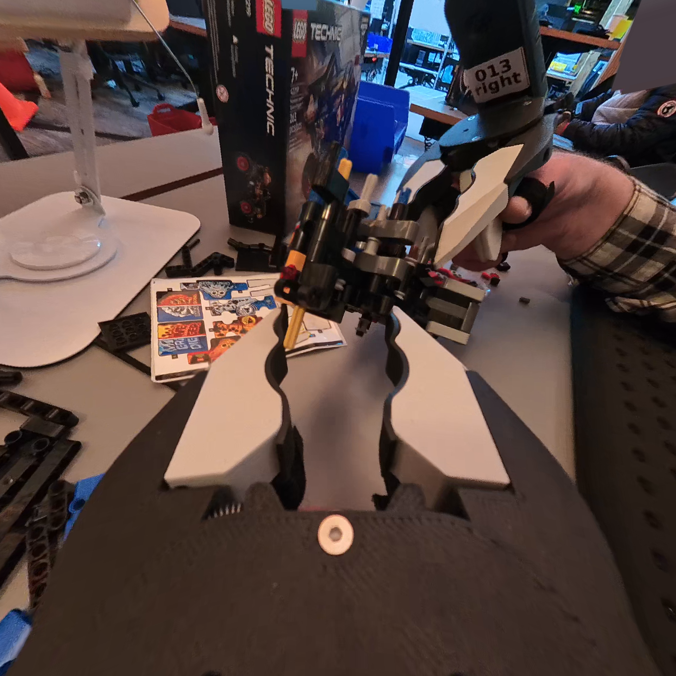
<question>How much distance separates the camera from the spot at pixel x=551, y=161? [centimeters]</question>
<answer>21.0 centimeters</answer>
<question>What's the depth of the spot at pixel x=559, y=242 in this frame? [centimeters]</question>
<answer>27.8 centimeters</answer>
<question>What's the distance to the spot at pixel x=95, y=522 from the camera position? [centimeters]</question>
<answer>5.4 centimeters</answer>
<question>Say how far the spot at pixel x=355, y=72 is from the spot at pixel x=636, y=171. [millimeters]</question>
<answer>454 millimeters</answer>
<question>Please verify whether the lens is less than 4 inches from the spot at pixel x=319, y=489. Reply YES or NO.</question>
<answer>NO</answer>
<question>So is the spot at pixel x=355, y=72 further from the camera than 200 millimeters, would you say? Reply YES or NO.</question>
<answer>YES</answer>
